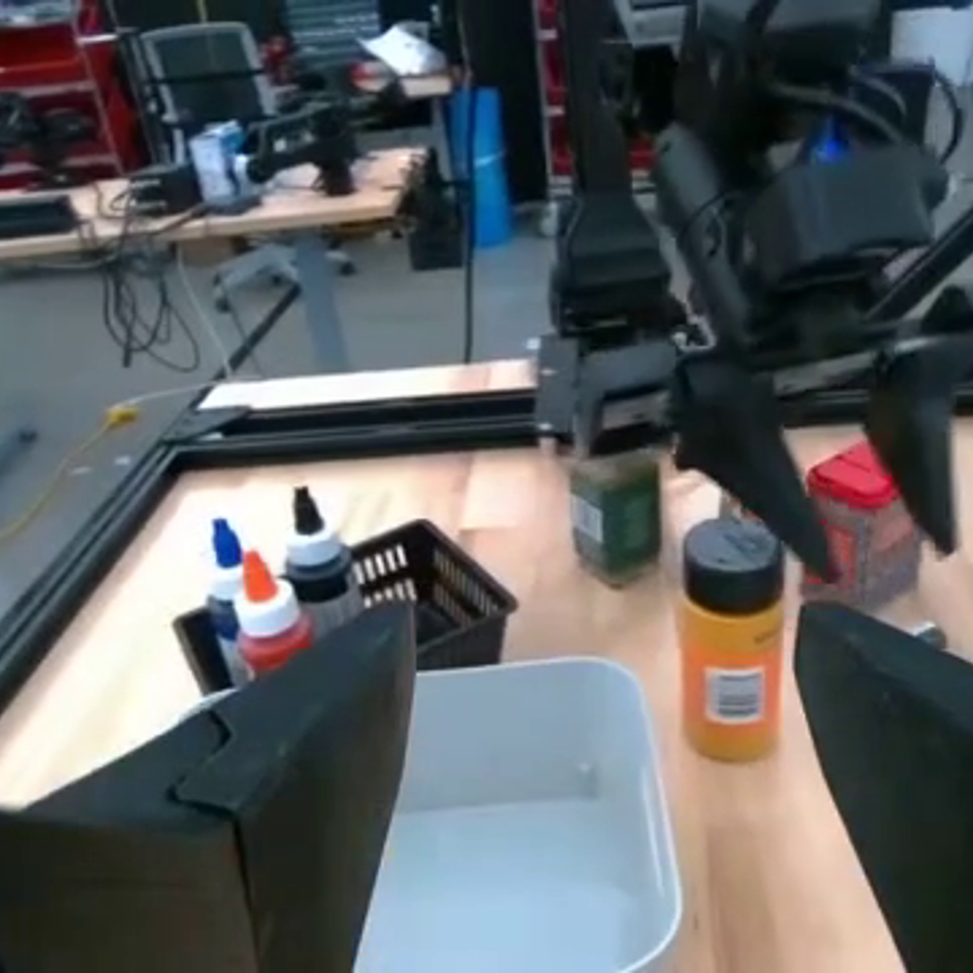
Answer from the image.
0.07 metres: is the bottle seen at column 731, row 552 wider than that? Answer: no
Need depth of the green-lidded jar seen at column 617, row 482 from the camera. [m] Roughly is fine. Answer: Approximately 0.51 metres.
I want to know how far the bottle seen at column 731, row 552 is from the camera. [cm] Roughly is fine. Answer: About 37 centimetres.
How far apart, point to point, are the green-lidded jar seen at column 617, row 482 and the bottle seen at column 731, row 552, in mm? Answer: Looks like 143 millimetres.
